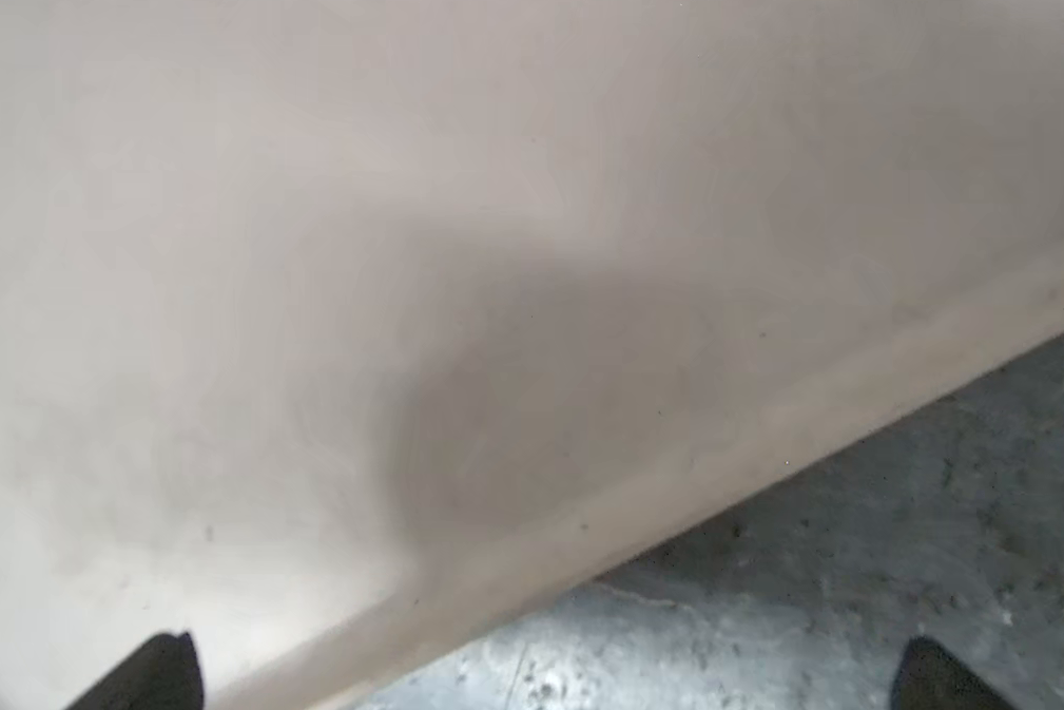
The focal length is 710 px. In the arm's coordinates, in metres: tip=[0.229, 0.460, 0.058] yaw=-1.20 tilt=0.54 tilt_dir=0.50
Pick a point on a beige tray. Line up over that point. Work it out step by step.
Beige tray: at (381, 93)
Where the gripper would land: (572, 566)
Offset right in the image ≈ -0.039 m
Offset up in the image ≈ 0.086 m
Image right, in the arm's axes = (cos(yaw), sin(yaw)) = (cos(-1.20), sin(-1.20)) = (0.362, -0.932)
Image up, in the arm's axes = (-sin(yaw), cos(yaw)) = (0.932, 0.362)
Move = offset right × image right + offset up × image up = -0.039 × (0.362, -0.932) + 0.086 × (0.932, 0.362) = (0.066, 0.067) m
Target = tip + move = (0.229, 0.460) + (0.066, 0.067) = (0.295, 0.527) m
Length of the move = √(0.066² + 0.067²) = 0.094 m
Lined up already (within 0.02 m)? 0.094 ≥ 0.02, so no
